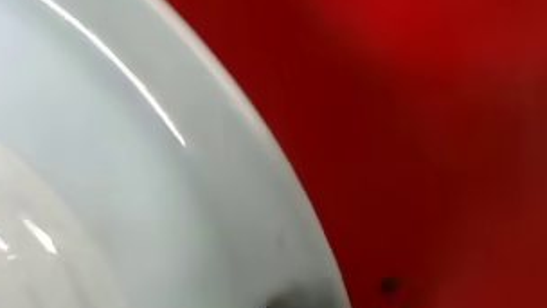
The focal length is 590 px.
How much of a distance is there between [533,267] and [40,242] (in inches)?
3.37

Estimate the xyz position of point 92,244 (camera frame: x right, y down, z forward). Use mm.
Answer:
(-31, 15, 103)

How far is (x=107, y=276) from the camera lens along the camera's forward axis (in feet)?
0.343

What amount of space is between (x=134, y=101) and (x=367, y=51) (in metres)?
0.038

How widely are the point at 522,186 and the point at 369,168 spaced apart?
0.027 m

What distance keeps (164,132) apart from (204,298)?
0.030 m

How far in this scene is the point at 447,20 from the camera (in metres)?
0.090

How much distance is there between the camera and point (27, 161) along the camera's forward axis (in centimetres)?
10.1

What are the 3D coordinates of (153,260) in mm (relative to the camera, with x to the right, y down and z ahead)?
(-20, 18, 103)

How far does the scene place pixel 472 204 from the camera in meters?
0.097

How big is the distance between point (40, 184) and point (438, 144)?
0.219 ft

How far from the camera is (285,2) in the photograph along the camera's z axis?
0.091 metres

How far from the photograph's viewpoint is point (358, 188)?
3.83 inches

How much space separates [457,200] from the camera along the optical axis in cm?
9.7

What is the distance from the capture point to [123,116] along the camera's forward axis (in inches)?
3.80

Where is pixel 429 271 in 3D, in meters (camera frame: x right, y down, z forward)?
(0.027, 0.020, 0.100)

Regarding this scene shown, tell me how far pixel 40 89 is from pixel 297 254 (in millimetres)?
50

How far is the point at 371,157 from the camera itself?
0.315 feet
